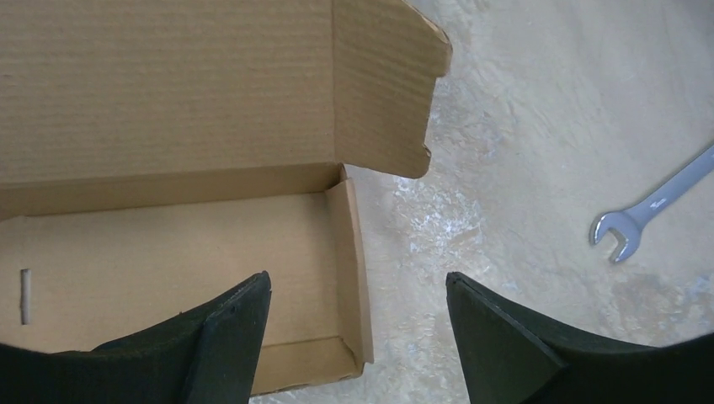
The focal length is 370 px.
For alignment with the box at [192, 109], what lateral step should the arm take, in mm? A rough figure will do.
left by 62 mm
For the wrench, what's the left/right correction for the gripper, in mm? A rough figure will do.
right by 178 mm
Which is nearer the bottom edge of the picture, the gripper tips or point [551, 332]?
point [551, 332]
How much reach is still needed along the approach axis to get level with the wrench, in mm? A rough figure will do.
about 76 mm
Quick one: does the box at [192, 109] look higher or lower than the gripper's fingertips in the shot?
higher
